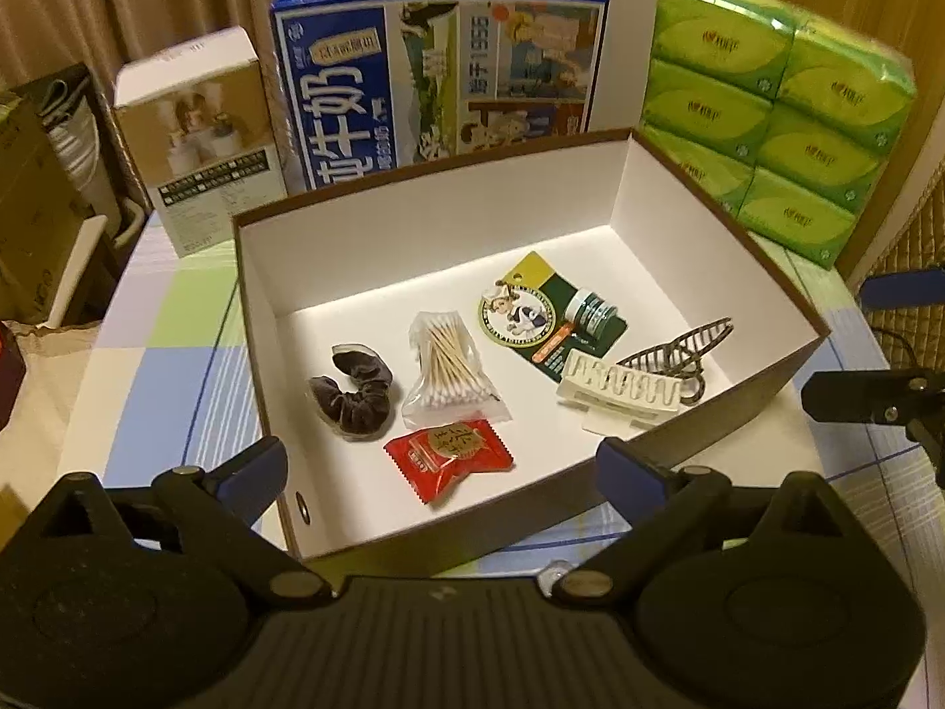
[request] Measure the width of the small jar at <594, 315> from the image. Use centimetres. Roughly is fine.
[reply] 3
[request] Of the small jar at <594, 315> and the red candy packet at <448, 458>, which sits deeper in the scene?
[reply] small jar
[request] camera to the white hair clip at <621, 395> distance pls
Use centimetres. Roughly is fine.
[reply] 31
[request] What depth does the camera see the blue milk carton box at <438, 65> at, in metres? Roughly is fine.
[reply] 0.38
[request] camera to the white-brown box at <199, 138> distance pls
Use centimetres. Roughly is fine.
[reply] 38
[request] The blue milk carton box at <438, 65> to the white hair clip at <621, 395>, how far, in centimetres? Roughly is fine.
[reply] 30
